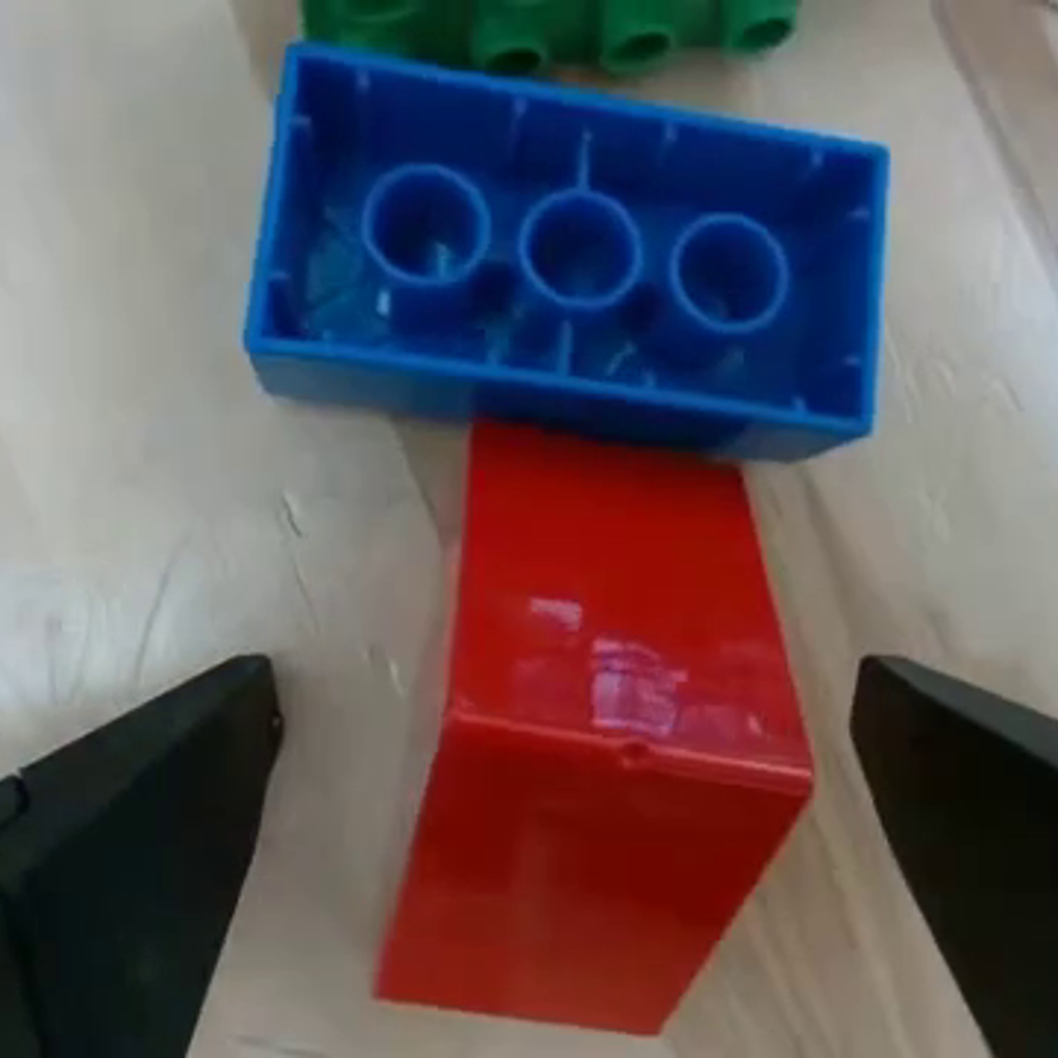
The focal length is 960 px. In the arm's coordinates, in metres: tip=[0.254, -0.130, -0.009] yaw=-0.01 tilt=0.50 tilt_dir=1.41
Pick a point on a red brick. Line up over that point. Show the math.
Red brick: at (606, 747)
Where the gripper would land: (579, 704)
Offset right in the picture: about -0.003 m
Offset up in the picture: about -0.002 m
Picture right, in the arm's axes = (cos(yaw), sin(yaw)) = (cos(-0.01), sin(-0.01)) = (1.000, -0.010)
Picture up, in the arm's axes = (-sin(yaw), cos(yaw)) = (0.010, 1.000)
Move = offset right * picture right + offset up * picture up = -0.003 * (1.000, -0.010) + (-0.002) * (0.010, 1.000) = (-0.003, -0.002) m
New position = tip + move = (0.254, -0.130) + (-0.003, -0.002) = (0.251, -0.132) m
Length of the move = sqrt((-0.003)^2 + (-0.002)^2) = 0.004 m
Lined up already (within 0.02 m)? 0.004 < 0.02, so yes
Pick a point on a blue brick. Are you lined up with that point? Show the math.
Blue brick: at (556, 280)
Where the gripper would land: (579, 704)
Offset right in the picture: about -0.003 m
Offset up in the picture: about 0.045 m
Picture right, in the arm's axes = (cos(yaw), sin(yaw)) = (cos(-0.01), sin(-0.01)) = (1.000, -0.010)
Picture up, in the arm's axes = (-sin(yaw), cos(yaw)) = (0.010, 1.000)
Move = offset right * picture right + offset up * picture up = -0.003 * (1.000, -0.010) + 0.045 * (0.010, 1.000) = (-0.003, 0.045) m
New position = tip + move = (0.254, -0.130) + (-0.003, 0.045) = (0.251, -0.085) m
Length of the move = sqrt((-0.003)^2 + 0.045^2) = 0.045 m
Lined up (within 0.02 m)? 0.045 >= 0.02, so no
